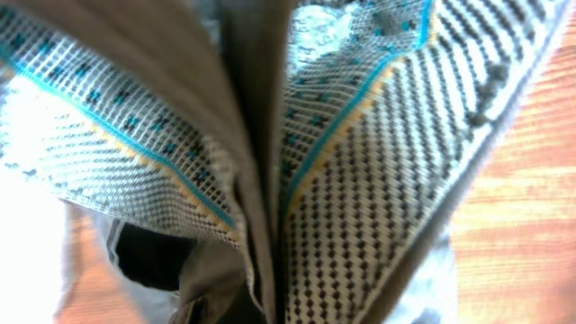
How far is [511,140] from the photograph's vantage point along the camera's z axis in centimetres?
27.3

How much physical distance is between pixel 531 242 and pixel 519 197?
5.1cm

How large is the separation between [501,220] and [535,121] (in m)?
0.099

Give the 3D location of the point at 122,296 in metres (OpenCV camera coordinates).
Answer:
(-0.158, 0.127, 0.275)

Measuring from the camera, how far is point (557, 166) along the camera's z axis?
0.918 feet

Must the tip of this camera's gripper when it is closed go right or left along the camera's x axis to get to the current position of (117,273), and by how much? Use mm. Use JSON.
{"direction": "left", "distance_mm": 158}

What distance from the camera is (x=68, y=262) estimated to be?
0.260 m

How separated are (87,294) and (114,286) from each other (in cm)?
2.7

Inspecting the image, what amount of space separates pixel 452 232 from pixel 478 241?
0.031m

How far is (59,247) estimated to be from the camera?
0.821ft

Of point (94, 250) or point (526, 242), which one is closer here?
point (94, 250)

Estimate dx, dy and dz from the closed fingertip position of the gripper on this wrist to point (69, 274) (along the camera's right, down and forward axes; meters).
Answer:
(-0.198, 0.068, 0.168)

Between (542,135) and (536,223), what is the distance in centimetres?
8.8

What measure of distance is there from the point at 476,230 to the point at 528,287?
0.298 feet

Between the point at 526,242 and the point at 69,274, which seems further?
the point at 526,242

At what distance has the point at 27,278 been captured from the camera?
231mm

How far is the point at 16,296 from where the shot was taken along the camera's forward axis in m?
0.226

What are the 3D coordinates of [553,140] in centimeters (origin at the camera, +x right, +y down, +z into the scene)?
(25.2, -2.1, 27.5)

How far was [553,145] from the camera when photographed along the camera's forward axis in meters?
0.276

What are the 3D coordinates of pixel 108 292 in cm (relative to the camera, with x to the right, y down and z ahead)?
(-17.0, 12.3, 27.3)

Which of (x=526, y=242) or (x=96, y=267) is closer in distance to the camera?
(x=96, y=267)

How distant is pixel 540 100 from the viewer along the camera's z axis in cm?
26.8

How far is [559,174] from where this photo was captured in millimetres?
281

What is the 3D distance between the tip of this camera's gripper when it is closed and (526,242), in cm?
31.5
